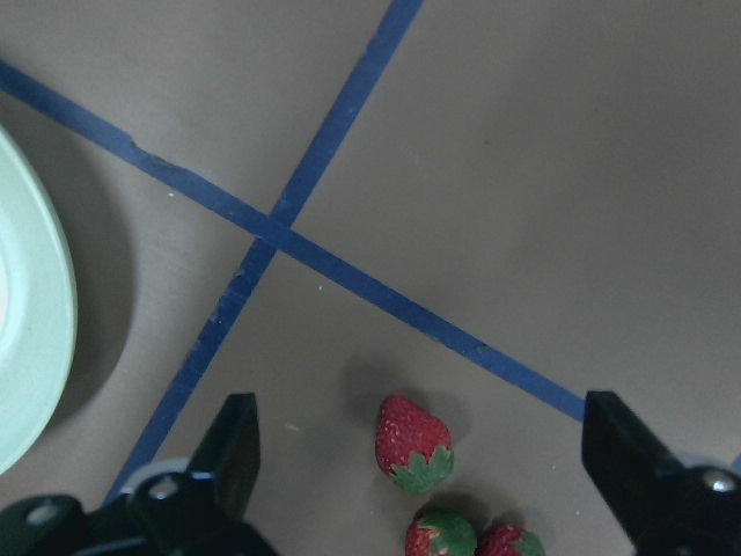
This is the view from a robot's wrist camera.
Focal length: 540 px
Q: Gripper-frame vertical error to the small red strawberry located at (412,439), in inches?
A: It's 1.5 in down.
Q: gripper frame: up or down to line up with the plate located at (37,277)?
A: You'd move up.
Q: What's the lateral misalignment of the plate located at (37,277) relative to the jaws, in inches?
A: My estimate is 5.6 in left.
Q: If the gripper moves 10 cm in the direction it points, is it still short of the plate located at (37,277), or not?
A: No.
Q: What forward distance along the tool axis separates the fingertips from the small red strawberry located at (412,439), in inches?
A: I'd say 2.0 in.
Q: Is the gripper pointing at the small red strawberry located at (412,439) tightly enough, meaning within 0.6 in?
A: No.
